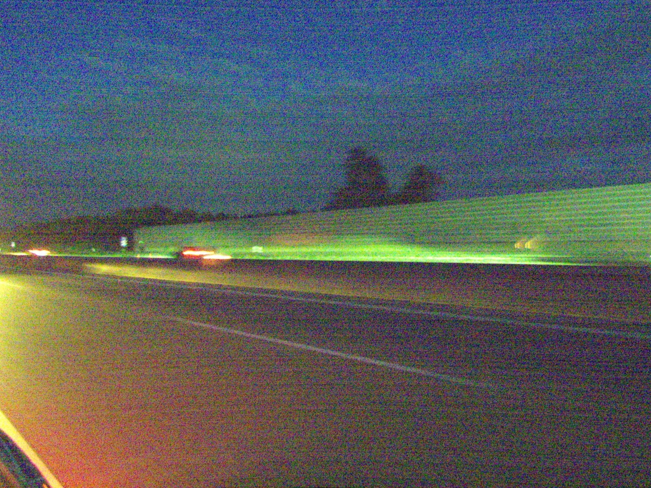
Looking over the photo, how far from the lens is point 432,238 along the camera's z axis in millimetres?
30903

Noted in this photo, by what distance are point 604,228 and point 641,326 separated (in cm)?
2021

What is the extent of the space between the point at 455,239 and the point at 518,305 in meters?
21.9

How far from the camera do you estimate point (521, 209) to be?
1047 inches

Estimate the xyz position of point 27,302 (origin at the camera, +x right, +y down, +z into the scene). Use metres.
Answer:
(-8.81, 1.67, 12.02)

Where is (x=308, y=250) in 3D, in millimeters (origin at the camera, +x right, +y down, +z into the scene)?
(-1690, 622, 39436)

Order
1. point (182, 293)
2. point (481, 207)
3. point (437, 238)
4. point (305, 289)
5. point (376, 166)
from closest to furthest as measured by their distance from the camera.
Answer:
point (305, 289) < point (182, 293) < point (481, 207) < point (437, 238) < point (376, 166)

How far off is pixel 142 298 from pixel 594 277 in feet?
38.7

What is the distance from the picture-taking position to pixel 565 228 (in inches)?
978

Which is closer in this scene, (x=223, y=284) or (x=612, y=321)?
(x=612, y=321)

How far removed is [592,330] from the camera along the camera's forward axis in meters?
6.57

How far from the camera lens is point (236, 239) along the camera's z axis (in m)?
47.4

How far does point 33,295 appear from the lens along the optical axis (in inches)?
543

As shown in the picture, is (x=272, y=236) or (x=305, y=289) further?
(x=272, y=236)

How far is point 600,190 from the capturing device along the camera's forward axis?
77.6ft

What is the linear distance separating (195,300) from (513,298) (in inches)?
320

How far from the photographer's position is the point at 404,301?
1010 cm

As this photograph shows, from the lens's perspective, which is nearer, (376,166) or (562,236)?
(562,236)

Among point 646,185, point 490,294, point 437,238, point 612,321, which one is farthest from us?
point 437,238

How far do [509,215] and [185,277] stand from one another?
68.6 feet

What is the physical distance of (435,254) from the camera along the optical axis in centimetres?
2915

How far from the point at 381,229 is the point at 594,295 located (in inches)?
1031

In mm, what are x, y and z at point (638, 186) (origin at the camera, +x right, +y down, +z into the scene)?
(17392, -3134, 22497)
